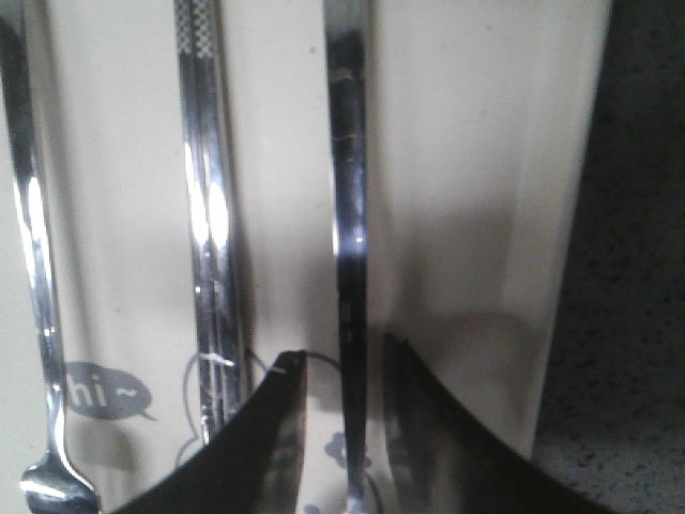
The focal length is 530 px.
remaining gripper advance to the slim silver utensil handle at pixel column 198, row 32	2.3 cm
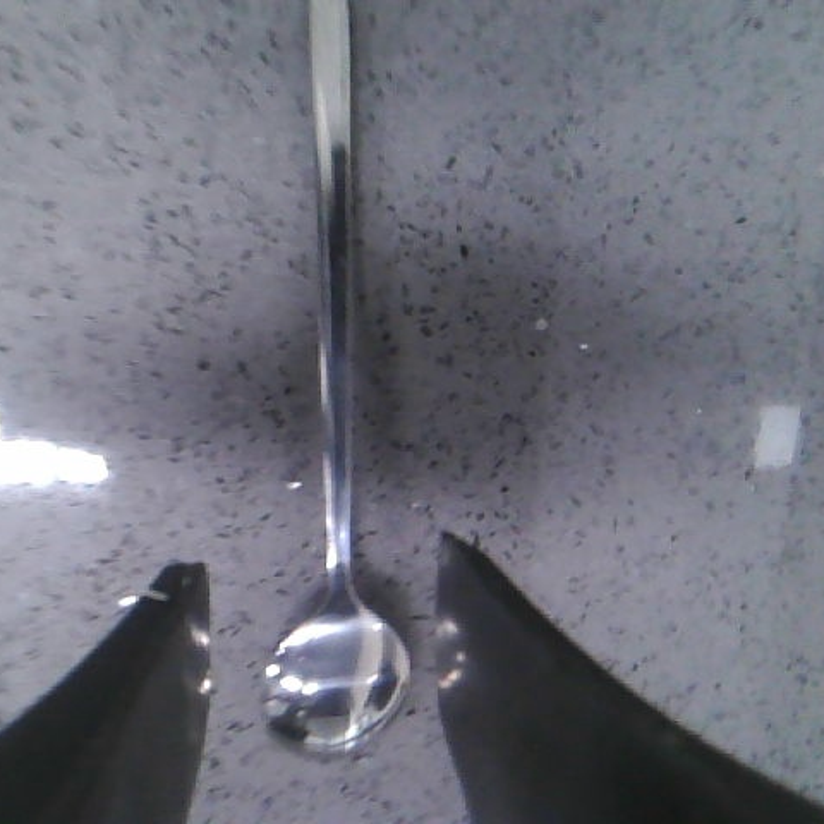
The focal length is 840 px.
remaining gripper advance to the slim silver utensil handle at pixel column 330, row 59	10.4 cm
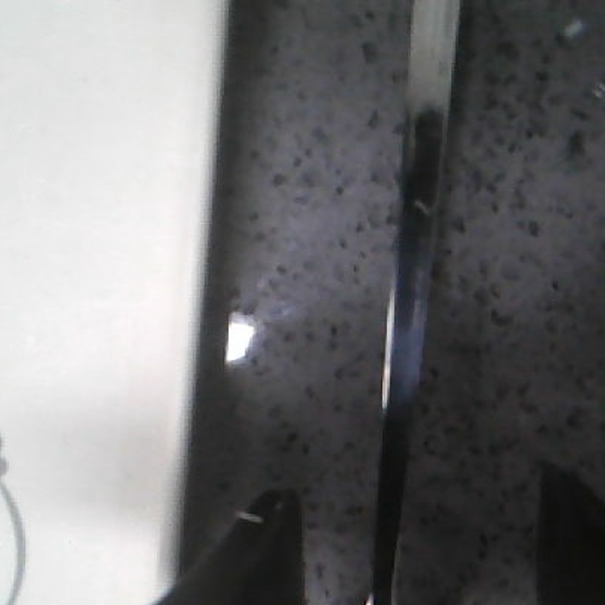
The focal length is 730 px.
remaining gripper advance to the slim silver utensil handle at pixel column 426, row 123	4.1 cm
